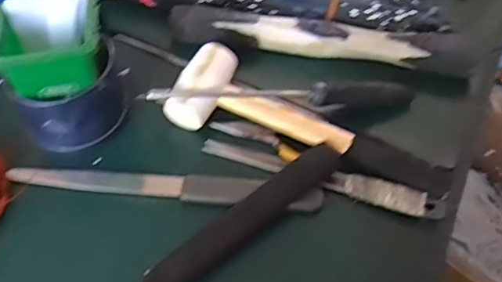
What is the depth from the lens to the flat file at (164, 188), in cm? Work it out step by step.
Opposite edges: (7, 172), (322, 200)
True size across the line of sight ≈ 27.6 cm
Size in the image = √((322 - 7)² + (200 - 172)²) = 316 px
Focal length ≈ 500 px
Depth = focal length · true size / size in the image = 500 · 27.6 / 316 = 43.7 cm
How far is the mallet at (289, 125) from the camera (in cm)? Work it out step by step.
Opposite edges: (192, 56), (441, 197)
True size across the line of sight ≈ 26.4 cm
Size in the image = √((441 - 192)² + (197 - 56)²) = 286 px
Depth = focal length · true size / size in the image = 500 · 26.4 / 286 = 46.2 cm
